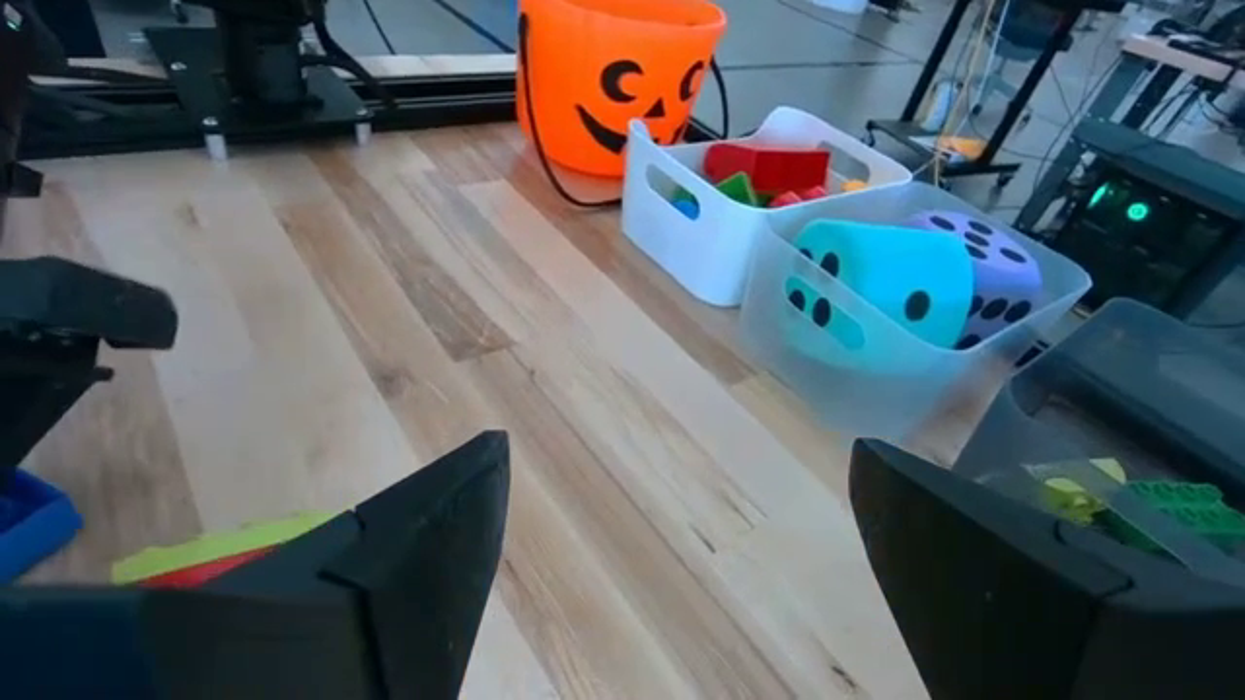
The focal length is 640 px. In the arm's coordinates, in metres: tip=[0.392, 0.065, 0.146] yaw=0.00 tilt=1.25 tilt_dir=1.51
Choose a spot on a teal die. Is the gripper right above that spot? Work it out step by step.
Teal die: at (905, 265)
Spot straight below the gripper: below the image
Error right in the image ≈ 0.155 m
Error up in the image ≈ 0.219 m
Image right, in the arm's axes = (cos(yaw), sin(yaw)) = (cos(0.00), sin(0.00)) = (1.000, 0.000)
Image up, in the arm's axes = (-sin(yaw), cos(yaw)) = (0.000, 1.000)
Move = error right × image right + error up × image up = 0.155 × (1.000, 0.000) + 0.219 × (0.000, 1.000) = (0.155, 0.219) m
New position = tip + move = (0.392, 0.065) + (0.155, 0.219) = (0.547, 0.284) m
Distance to move = √(0.155² + 0.219²) = 0.268 m
Lined up (within 0.02 m)? 0.268 ≥ 0.02, so no
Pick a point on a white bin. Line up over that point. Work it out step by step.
White bin: at (697, 245)
Spot straight below the gripper: below the image
Error right in the image ≈ 0.059 m
Error up in the image ≈ 0.297 m
Image right, in the arm's axes = (cos(yaw), sin(yaw)) = (cos(0.00), sin(0.00)) = (1.000, 0.000)
Image up, in the arm's axes = (-sin(yaw), cos(yaw)) = (0.000, 1.000)
Move = error right × image right + error up × image up = 0.059 × (1.000, 0.000) + 0.297 × (0.000, 1.000) = (0.059, 0.297) m
New position = tip + move = (0.392, 0.065) + (0.059, 0.297) = (0.451, 0.362) m
Distance to move = √(0.059² + 0.297²) = 0.303 m
Lined up before moving (within 0.02 m)? 0.303 ≥ 0.02, so no
